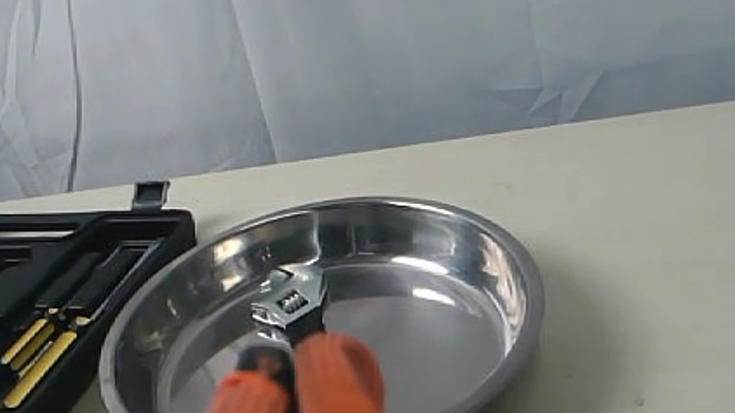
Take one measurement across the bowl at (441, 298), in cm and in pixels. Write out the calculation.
Real size: about 23.5 cm
Edge pixels: (108, 337), (543, 313)
Size in pixels = sqrt((543 - 108)^2 + (337 - 313)^2) = 436 px
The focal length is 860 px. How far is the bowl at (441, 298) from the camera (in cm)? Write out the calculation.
Depth = focal length * real size / size in pixels = 860 * 23.5 / 436 = 46.4 cm
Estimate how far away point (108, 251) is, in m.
0.654
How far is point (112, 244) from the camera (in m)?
0.664
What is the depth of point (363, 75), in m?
0.755
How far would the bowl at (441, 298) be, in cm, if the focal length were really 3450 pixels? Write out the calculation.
Depth = focal length * real size / size in pixels = 3450 * 23.5 / 436 = 186.0 cm
